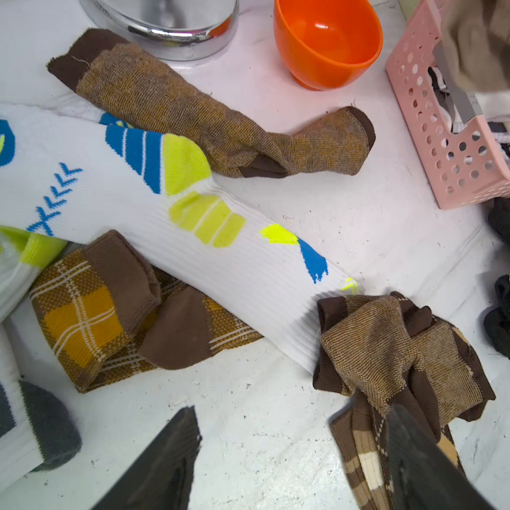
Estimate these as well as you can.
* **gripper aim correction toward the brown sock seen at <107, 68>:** Left by 12.4 cm, up by 10.8 cm
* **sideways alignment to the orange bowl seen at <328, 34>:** Right by 5.1 cm
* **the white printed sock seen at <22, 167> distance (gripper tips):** 21.3 cm
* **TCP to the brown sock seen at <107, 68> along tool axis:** 17.7 cm
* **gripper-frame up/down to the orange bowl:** Up by 14.8 cm
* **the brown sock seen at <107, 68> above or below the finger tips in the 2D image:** Above
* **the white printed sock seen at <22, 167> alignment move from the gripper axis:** Left by 16.5 cm, up by 5.3 cm
